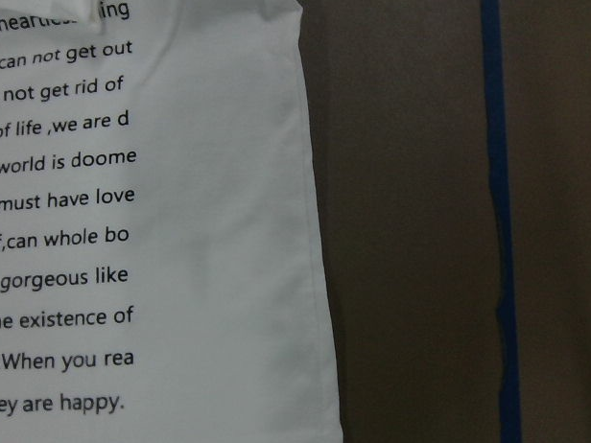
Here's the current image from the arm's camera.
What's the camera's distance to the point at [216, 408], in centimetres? 23.1cm
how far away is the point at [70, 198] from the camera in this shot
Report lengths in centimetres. 25.5cm
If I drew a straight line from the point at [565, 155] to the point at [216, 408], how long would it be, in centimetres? 22.4cm
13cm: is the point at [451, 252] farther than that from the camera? Yes
